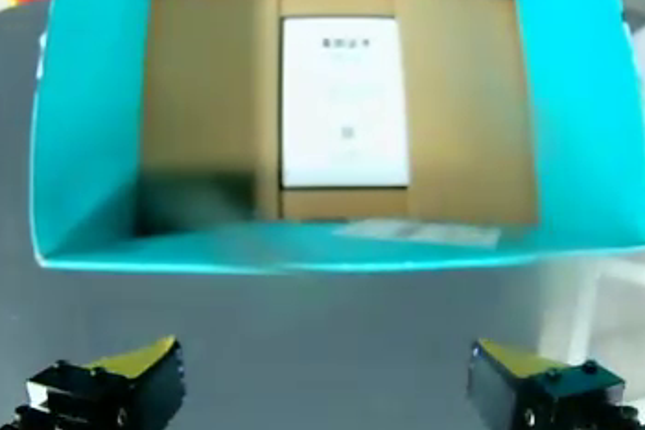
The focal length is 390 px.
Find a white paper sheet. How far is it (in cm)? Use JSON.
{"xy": [343, 102], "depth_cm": 34.6}
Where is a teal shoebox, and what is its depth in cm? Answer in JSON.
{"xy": [98, 87], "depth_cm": 26.3}
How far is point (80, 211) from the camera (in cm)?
24.3
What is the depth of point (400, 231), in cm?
28.9
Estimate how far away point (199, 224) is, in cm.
34.6
